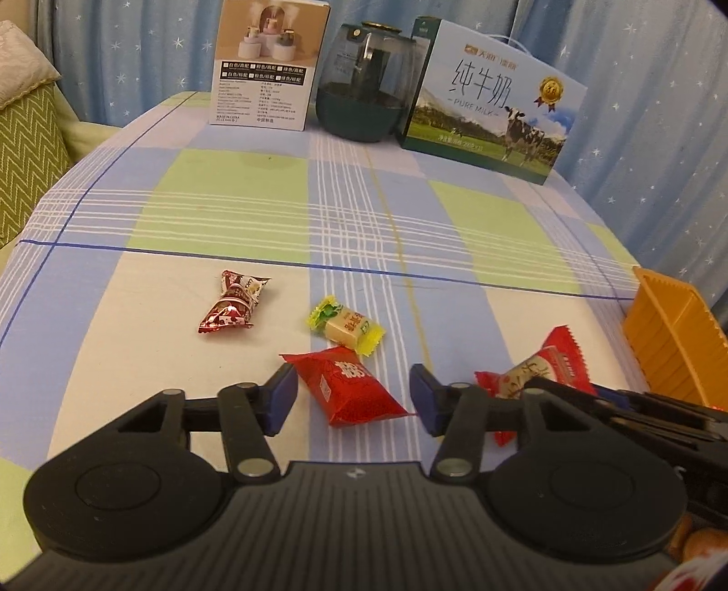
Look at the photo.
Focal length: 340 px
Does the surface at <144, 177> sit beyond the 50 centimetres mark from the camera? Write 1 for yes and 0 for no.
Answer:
0
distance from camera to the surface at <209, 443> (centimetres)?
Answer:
Roughly 14.7 centimetres from the viewpoint.
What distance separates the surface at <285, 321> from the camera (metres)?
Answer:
Estimated at 0.214 metres.
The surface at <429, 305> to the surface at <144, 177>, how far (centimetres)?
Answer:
My estimate is 30.0 centimetres.
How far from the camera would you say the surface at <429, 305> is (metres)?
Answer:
The surface at <429, 305> sits about 0.252 metres away.
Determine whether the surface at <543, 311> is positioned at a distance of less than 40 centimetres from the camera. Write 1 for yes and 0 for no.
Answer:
1
